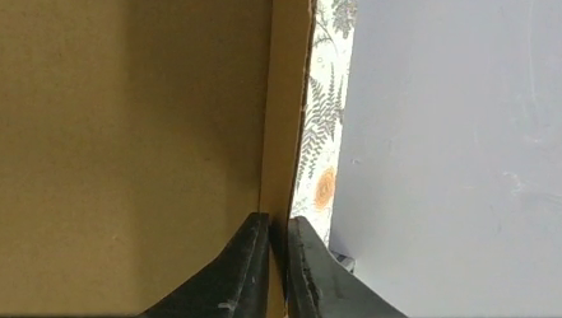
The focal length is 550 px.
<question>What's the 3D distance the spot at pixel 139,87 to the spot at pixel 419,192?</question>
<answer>44 cm.</answer>
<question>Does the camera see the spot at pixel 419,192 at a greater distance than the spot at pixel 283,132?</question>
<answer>Yes.</answer>
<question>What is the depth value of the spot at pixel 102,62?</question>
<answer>16 cm.</answer>
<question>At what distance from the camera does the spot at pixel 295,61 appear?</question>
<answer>14 cm.</answer>
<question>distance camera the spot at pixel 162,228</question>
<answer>17 cm.</answer>
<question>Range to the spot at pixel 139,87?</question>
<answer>16 cm.</answer>
